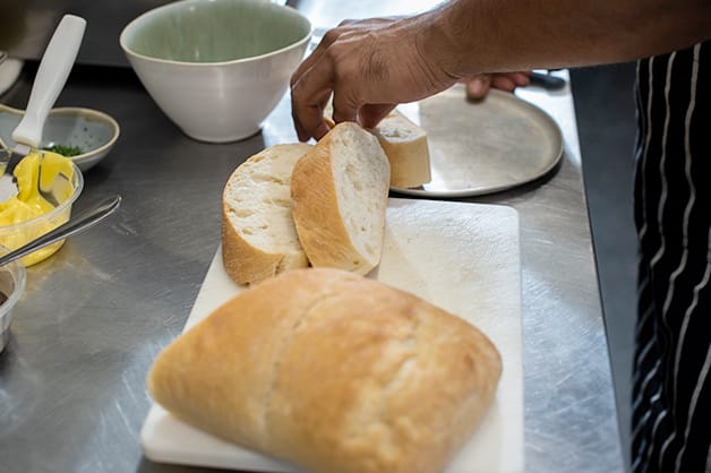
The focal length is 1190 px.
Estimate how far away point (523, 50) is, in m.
1.089
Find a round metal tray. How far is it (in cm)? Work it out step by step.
Position in the image: (484, 144)
Edges: (429, 144), (560, 142)
Size in pixels = √((560 − 429)² + (144 − 142)²) = 131 px
True size ≈ 14.9 cm
Distance = focal length × true size ÷ size in pixels = 1190 × 14.9 ÷ 131 = 135.4 cm
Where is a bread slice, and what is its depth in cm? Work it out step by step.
Position in the image: (342, 199)
Edges: (340, 268), (344, 122)
Size in pixels = √((344 − 340)² + (268 − 122)²) = 146 px
True size ≈ 13.4 cm
Distance = focal length × true size ÷ size in pixels = 1190 × 13.4 ÷ 146 = 109.2 cm
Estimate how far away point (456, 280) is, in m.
1.084
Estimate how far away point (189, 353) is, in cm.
91.9
